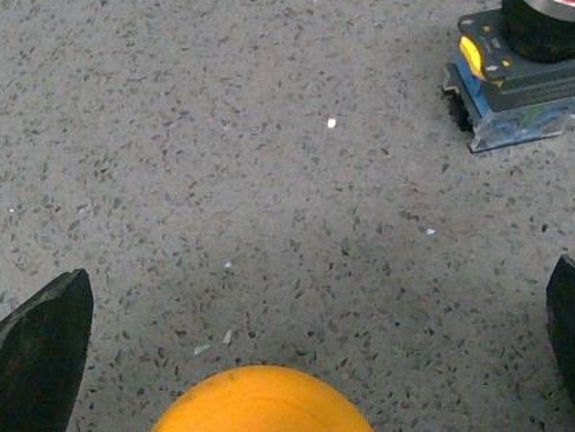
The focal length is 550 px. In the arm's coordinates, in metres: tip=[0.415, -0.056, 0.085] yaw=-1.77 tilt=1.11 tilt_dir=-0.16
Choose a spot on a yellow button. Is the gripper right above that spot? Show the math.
Yellow button: at (257, 427)
Going straight down, the gripper lands at: (306, 356)
Error right in the image ≈ -0.010 m
Error up in the image ≈ -0.028 m
Image right, in the arm's axes = (cos(yaw), sin(yaw)) = (cos(-1.77), sin(-1.77)) = (-0.198, -0.980)
Image up, in the arm's axes = (-sin(yaw), cos(yaw)) = (0.980, -0.198)
Move = error right × image right + error up × image up = -0.010 × (-0.198, -0.980) + (-0.028) × (0.980, -0.198) = (-0.025, 0.015) m
New position = tip + move = (0.415, -0.056) + (-0.025, 0.015) = (0.390, -0.041) m
Distance to move = √((-0.025)² + 0.015²) = 0.029 m
Lined up (within 0.02 m)? 0.029 ≥ 0.02, so no
